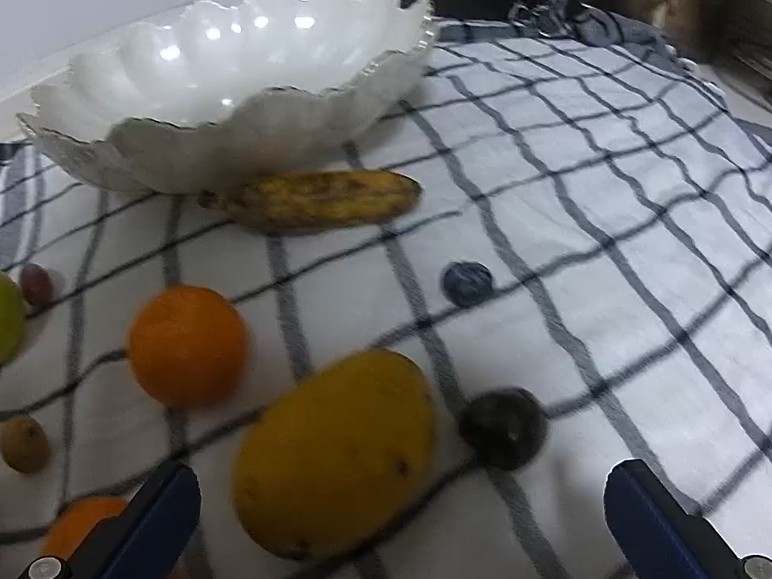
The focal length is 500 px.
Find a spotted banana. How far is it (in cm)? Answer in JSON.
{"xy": [319, 199], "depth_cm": 21.9}
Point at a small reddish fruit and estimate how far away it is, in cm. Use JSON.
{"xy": [36, 282], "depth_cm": 20.4}
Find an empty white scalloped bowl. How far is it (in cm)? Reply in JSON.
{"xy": [235, 90], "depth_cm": 35.0}
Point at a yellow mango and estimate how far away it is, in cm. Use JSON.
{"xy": [335, 450], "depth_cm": 12.7}
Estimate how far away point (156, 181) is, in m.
0.220
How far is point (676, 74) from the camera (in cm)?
36.9
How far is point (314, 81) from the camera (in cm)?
34.6
